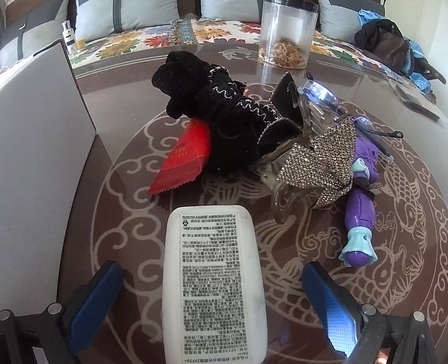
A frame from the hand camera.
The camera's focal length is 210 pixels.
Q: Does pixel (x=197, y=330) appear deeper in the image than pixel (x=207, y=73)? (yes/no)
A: No.
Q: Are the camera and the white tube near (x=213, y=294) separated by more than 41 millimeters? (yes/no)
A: Yes.
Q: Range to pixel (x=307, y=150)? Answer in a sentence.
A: From where the picture was taken, pixel (x=307, y=150) is about 85 millimeters away.
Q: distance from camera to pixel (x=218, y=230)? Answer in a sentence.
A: Pixel (x=218, y=230) sits 105 millimeters from the camera.
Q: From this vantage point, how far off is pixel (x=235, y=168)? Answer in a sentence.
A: The range from the camera to pixel (x=235, y=168) is 134 millimeters.
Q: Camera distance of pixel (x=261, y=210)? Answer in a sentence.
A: The estimated depth of pixel (x=261, y=210) from the camera is 133 millimeters.
